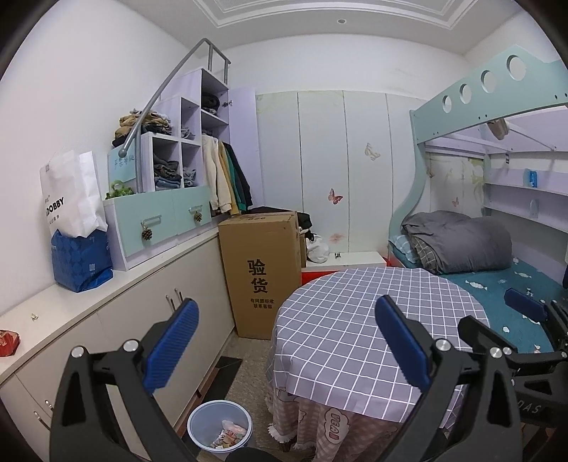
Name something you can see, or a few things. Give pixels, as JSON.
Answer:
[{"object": "blue bin", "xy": [219, 432]}, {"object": "counter", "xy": [89, 302]}]

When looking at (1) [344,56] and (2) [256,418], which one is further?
(1) [344,56]

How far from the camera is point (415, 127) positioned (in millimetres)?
1491

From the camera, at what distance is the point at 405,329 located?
7.8 cm

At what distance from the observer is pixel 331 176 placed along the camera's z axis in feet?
5.844

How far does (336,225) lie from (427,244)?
0.834 m

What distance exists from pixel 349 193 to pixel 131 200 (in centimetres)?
160.9

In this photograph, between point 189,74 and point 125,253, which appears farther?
point 189,74

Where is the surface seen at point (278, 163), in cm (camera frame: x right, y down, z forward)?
(-6.5, -64.2, 181.8)

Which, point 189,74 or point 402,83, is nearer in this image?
point 189,74

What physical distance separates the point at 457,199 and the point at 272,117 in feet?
6.250

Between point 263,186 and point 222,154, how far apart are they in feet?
1.801

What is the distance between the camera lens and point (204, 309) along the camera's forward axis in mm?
1099

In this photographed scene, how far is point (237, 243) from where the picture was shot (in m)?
1.265

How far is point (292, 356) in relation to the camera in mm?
380

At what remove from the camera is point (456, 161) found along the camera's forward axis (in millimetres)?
1513

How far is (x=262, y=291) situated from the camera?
132.4 centimetres

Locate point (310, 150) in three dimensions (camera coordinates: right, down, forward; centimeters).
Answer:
(21.2, -74.7, 175.2)
